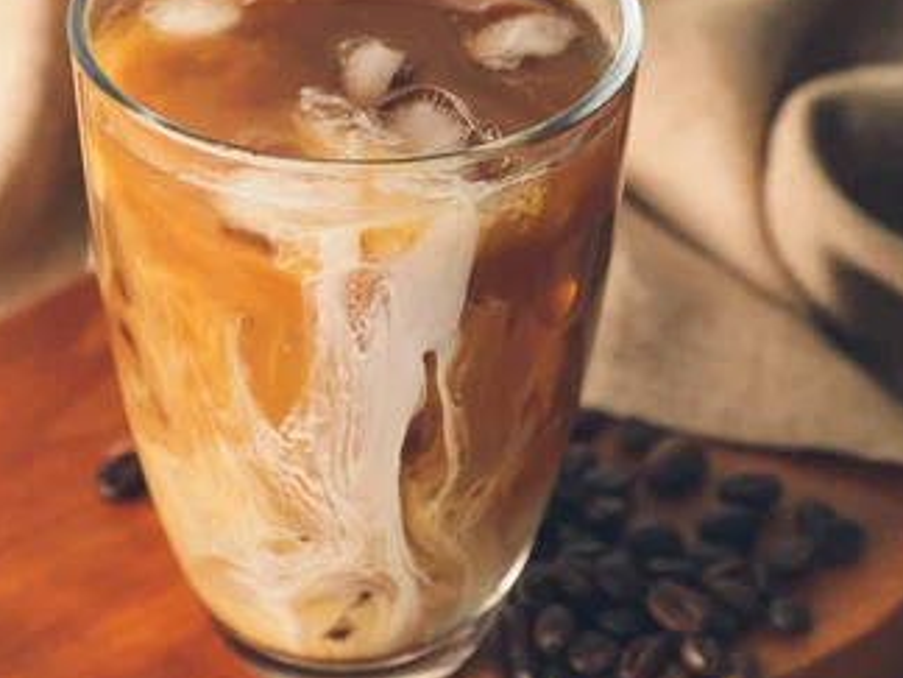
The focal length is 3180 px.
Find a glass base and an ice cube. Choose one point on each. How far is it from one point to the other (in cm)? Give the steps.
Glass base: at (363, 673), depth ≈ 54.2 cm
Ice cube: at (522, 40), depth ≈ 50.6 cm
Gap across the image ≈ 10.8 cm
Depth gap = 54.2 - 50.6 = 3.6 cm
Straight-line distance = sqrt(gap across the image^2 + depth gap^2) = sqrt(10.8^2 + 3.6^2) = 11.4 cm
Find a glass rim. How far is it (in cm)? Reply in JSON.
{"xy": [408, 160], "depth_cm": 46.1}
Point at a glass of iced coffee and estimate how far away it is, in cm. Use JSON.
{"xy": [355, 252], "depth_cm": 47.3}
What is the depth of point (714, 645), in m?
0.545
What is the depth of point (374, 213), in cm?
46.8
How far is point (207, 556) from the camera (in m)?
0.536
